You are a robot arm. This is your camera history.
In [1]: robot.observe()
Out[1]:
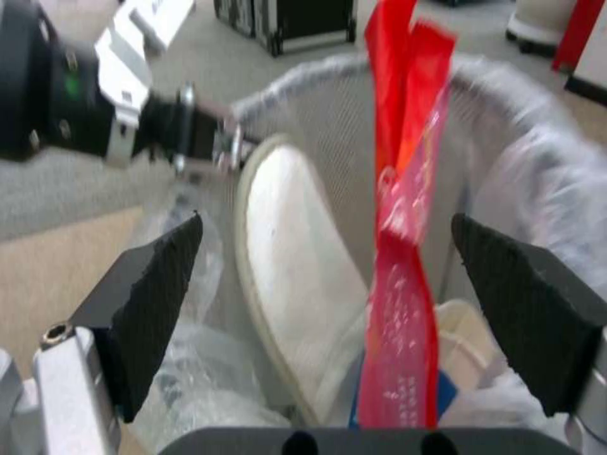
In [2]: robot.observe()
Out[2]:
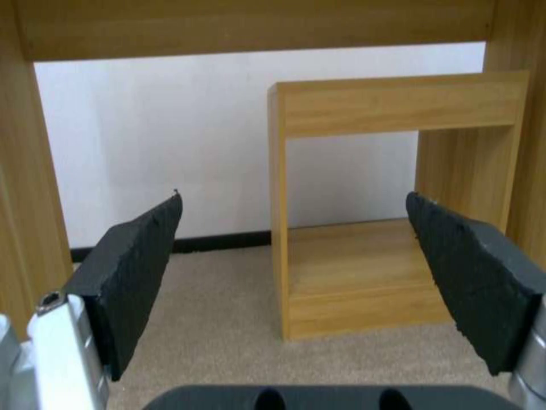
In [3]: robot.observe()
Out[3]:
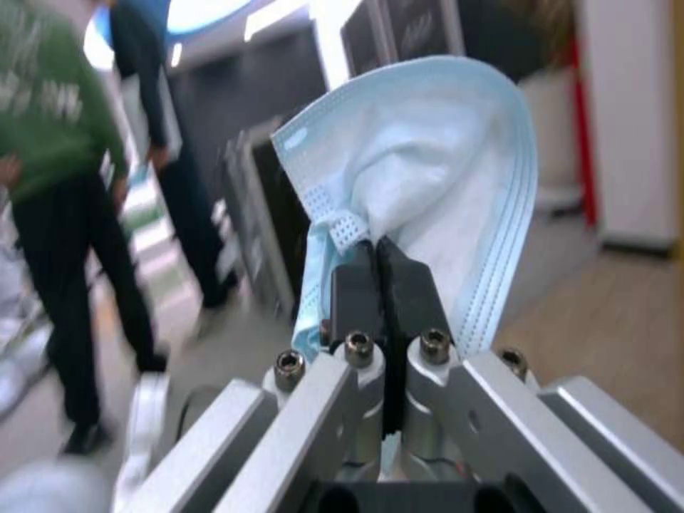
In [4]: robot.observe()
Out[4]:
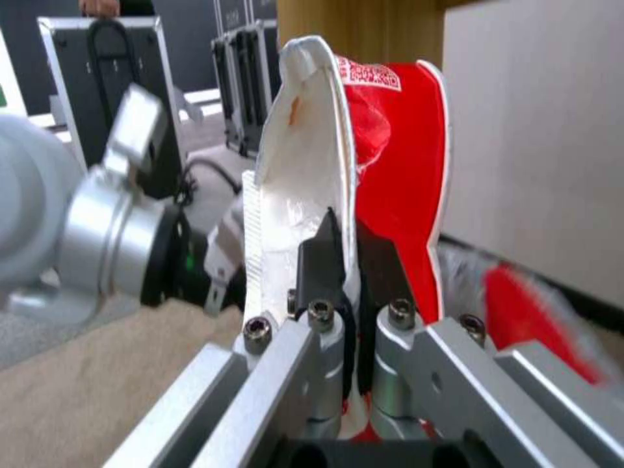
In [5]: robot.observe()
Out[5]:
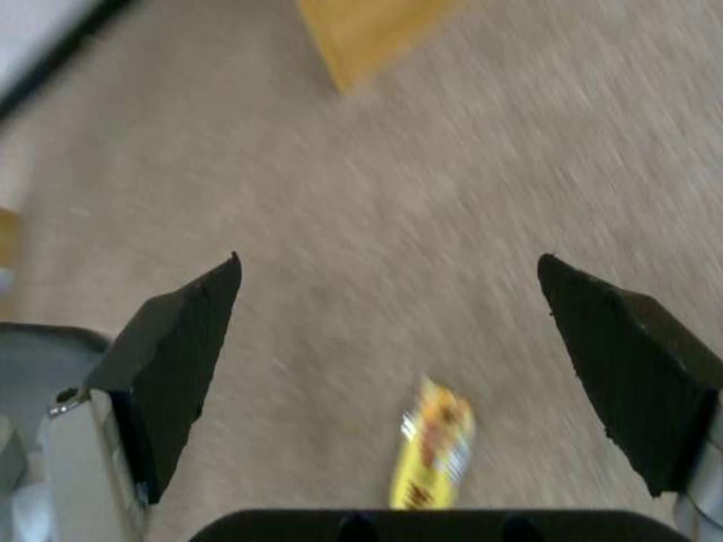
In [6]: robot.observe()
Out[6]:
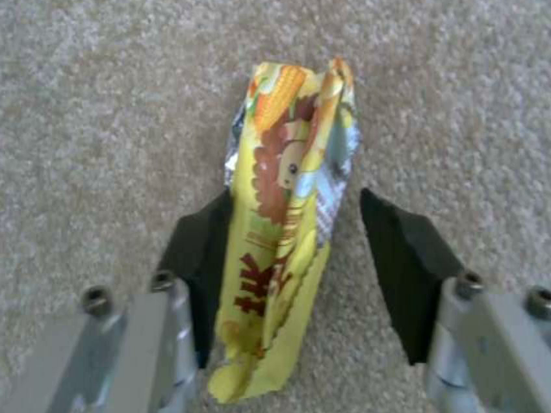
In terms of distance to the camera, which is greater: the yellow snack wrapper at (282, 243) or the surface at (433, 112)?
The surface at (433, 112)
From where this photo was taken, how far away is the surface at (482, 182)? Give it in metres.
0.145 metres
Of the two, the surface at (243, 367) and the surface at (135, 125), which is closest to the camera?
The surface at (243, 367)
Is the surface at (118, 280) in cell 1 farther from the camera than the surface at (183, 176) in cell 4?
No
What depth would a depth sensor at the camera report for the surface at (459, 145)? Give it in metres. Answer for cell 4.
1.014 metres
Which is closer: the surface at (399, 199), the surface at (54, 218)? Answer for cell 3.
The surface at (399, 199)
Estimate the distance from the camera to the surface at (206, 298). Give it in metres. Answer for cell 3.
2.159 metres
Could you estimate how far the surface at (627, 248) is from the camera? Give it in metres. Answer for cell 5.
0.322 metres
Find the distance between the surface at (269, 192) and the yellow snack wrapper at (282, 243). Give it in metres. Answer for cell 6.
0.019 metres
